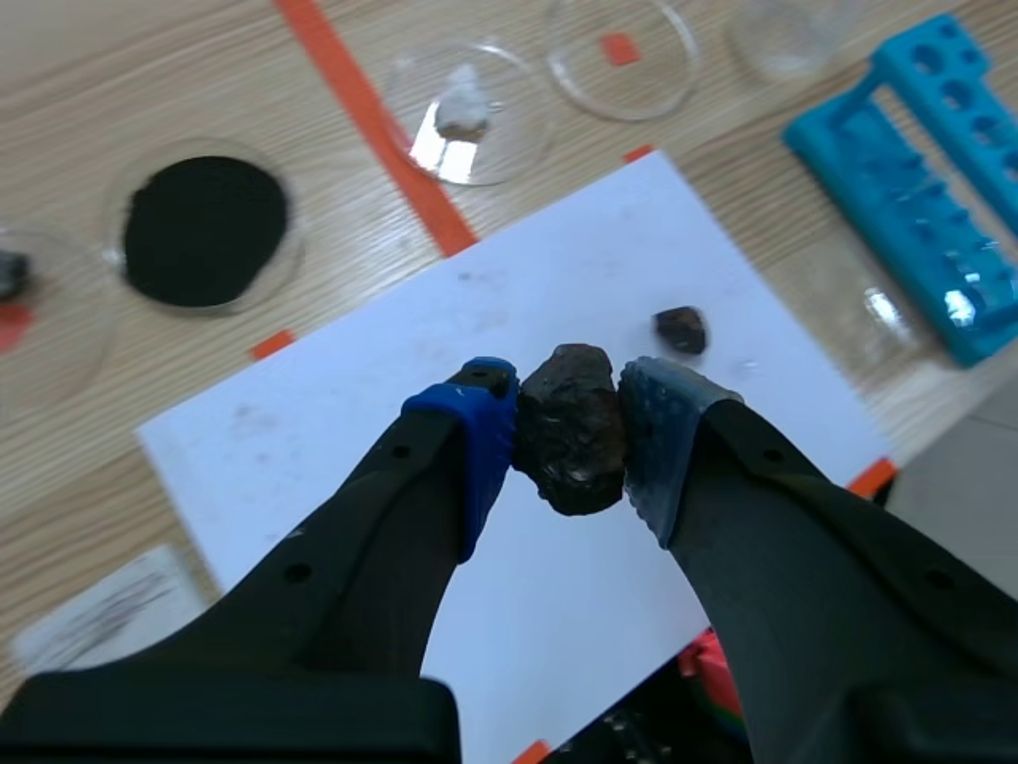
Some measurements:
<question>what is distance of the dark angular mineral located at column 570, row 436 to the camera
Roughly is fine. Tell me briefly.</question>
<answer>Estimated at 13 cm.</answer>
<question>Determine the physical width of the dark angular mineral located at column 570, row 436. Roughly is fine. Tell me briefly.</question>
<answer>2 cm or so.</answer>
